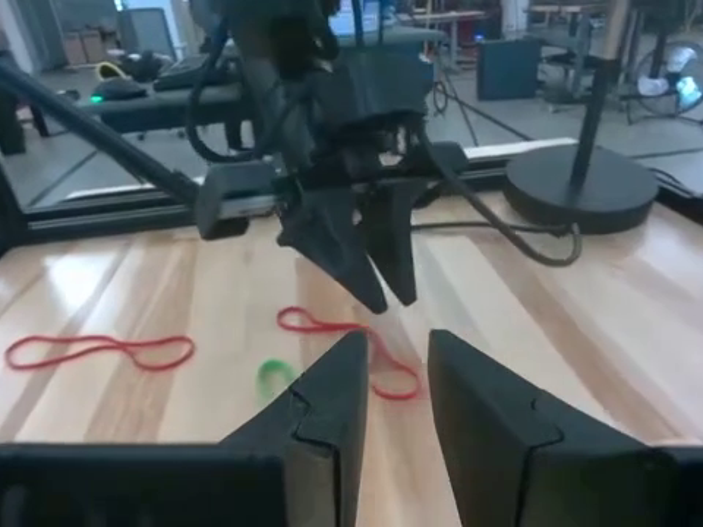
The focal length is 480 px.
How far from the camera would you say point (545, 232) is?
Roughly 18.7 in
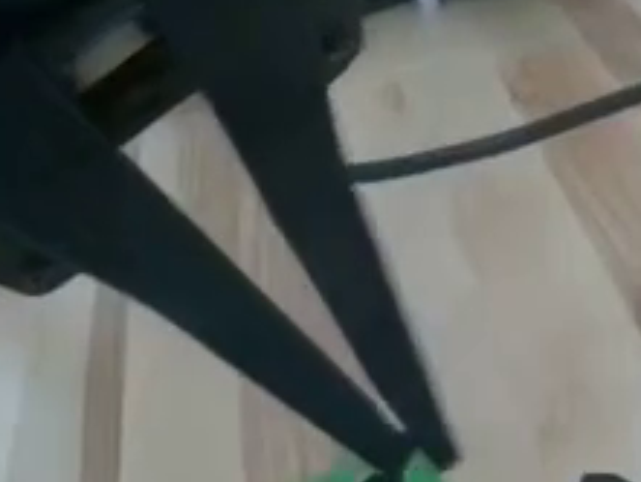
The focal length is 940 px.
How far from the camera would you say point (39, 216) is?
Roughly 5.0 in
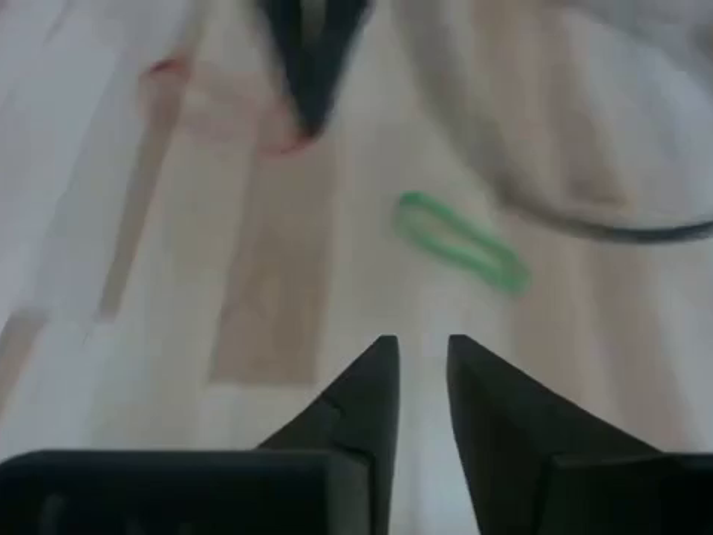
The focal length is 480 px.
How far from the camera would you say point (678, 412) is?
Roughly 8.4 in
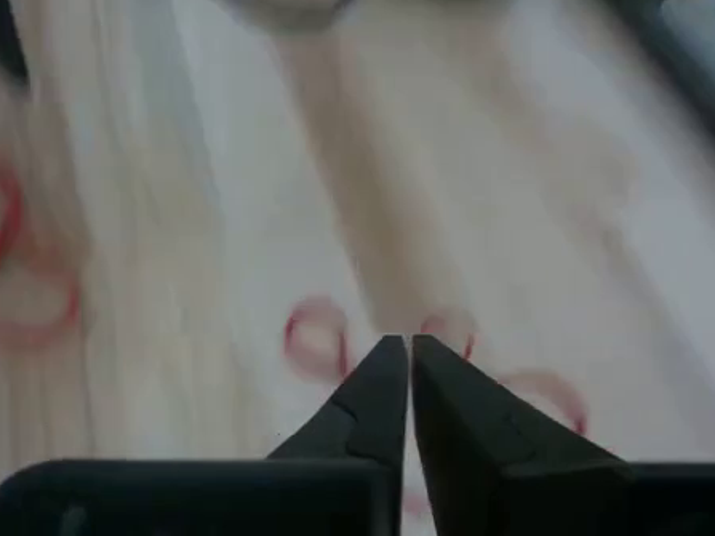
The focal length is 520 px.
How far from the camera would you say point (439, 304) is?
Roughly 8.1 in
